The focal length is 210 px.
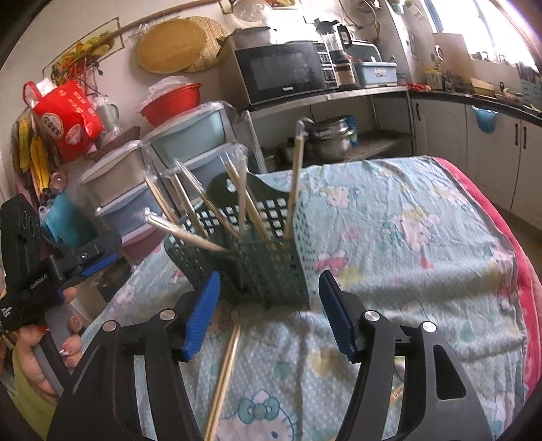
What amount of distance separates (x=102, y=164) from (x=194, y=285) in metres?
0.696

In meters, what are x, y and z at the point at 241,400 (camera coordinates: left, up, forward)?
(0.028, -0.181, 0.153)

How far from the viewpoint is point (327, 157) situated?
3.193 ft

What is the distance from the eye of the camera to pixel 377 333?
0.061m

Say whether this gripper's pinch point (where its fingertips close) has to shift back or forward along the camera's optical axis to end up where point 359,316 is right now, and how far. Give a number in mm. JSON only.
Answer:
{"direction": "back", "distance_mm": 55}

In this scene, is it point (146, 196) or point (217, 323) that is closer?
point (217, 323)

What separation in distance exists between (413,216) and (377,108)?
146.1cm

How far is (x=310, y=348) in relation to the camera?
190 mm

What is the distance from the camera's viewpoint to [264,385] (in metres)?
0.166

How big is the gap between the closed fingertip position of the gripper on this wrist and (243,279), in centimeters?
12.1

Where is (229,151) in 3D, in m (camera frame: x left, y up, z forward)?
(0.155, 0.281, 0.779)

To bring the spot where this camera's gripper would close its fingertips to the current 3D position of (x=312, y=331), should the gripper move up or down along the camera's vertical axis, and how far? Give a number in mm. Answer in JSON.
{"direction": "down", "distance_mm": 84}

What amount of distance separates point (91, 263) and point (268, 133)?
45.83 inches

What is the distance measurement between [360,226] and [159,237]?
2.581ft

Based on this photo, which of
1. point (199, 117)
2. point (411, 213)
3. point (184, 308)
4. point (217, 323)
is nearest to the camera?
point (184, 308)

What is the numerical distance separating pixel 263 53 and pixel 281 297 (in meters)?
0.867

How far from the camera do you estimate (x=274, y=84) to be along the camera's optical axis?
712 millimetres

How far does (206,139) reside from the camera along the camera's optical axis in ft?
2.418

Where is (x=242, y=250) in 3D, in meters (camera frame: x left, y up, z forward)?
(0.027, -0.027, 0.210)

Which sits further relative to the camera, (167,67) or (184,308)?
(167,67)

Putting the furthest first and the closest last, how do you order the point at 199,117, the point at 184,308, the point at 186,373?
the point at 199,117 → the point at 186,373 → the point at 184,308

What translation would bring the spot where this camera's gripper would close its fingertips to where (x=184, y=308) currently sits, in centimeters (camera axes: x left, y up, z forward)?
(3.9, -0.1, -4.8)

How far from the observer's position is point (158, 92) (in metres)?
0.647

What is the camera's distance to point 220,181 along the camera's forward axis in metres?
0.256

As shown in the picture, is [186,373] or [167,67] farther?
[167,67]

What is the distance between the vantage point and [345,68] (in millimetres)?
781

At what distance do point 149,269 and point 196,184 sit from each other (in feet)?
0.940
